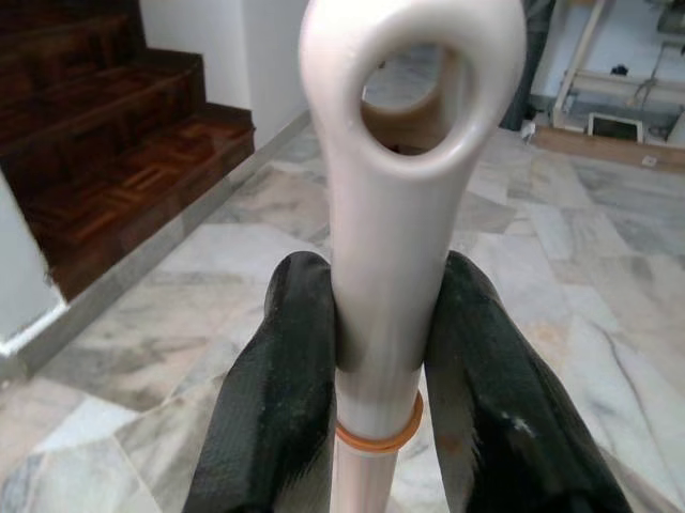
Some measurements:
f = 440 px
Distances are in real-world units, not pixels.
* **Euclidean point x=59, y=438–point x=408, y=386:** 94.6 centimeters
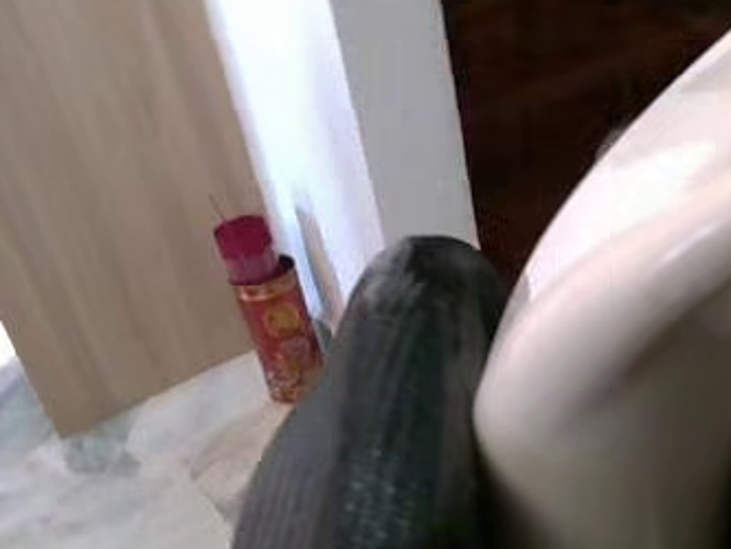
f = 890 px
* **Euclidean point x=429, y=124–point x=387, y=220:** 12.8 centimeters
